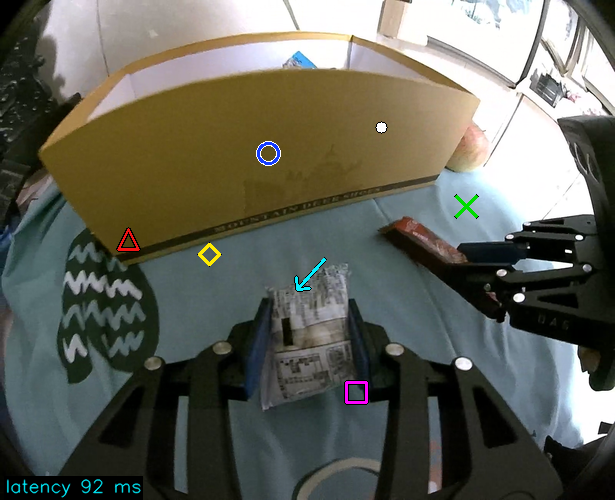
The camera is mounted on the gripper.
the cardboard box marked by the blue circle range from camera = 12.9 cm.
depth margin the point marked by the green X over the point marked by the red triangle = 9.6 cm.
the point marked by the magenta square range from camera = 12.6 cm.
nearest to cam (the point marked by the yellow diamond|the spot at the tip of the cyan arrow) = The spot at the tip of the cyan arrow.
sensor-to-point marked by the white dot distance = 14.0 cm.
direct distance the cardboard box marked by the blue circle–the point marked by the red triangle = 11.4 cm.
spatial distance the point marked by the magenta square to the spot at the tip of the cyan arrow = 8.0 cm.
